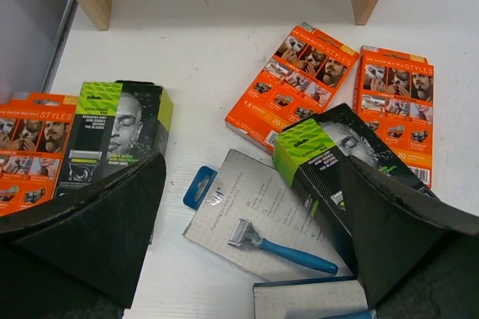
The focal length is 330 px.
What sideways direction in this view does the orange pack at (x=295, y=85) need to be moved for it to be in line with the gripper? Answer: Left
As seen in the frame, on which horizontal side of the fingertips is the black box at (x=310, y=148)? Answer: Right
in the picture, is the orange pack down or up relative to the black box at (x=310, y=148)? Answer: Up
